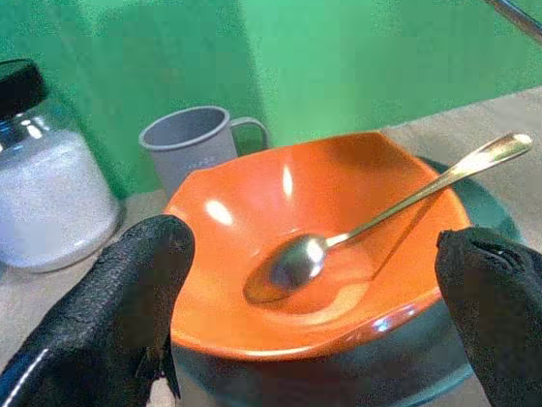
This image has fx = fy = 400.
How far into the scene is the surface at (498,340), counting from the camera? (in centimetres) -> Approximately 7.3 centimetres.
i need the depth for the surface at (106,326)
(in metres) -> Approximately 0.061 metres.
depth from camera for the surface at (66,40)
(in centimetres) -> Approximately 35.7 centimetres.
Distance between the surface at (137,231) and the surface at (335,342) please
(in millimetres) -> Approximately 105 millimetres.
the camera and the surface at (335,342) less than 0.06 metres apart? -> No.
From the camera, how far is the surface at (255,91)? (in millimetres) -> Approximately 402 millimetres.
